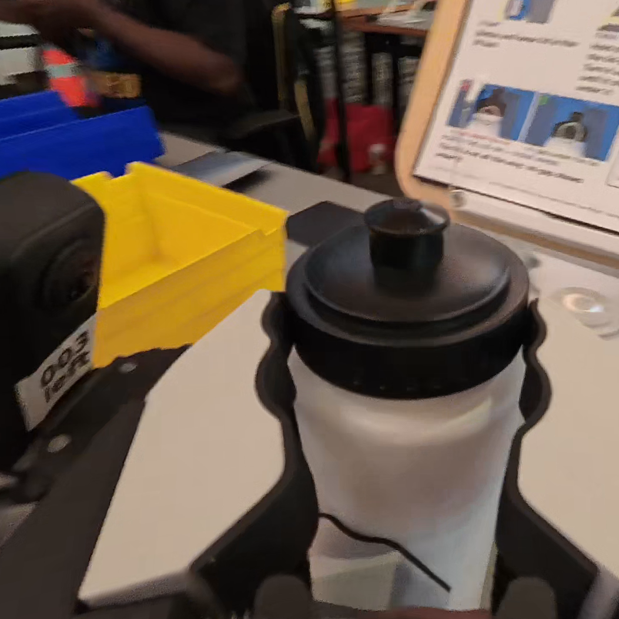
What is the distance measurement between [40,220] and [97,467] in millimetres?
90

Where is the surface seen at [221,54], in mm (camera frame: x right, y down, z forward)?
(-168, -547, 1131)

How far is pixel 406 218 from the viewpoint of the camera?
0.116m

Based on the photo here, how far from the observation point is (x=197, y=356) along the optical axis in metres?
0.105

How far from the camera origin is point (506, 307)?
0.107 meters

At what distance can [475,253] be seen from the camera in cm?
12.0

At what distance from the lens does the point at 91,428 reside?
188 mm

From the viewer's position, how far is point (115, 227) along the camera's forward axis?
54.4cm

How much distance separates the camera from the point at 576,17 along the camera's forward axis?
30.7 cm

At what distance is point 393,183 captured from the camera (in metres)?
2.515

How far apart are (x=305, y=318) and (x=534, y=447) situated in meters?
0.061

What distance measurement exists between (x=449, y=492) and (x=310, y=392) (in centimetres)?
4.7

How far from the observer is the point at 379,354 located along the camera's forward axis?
0.105m

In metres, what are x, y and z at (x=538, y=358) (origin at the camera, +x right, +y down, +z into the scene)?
(0.048, 0.011, 0.091)

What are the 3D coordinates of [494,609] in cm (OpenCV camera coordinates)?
(10.0, 16.3, 23.1)
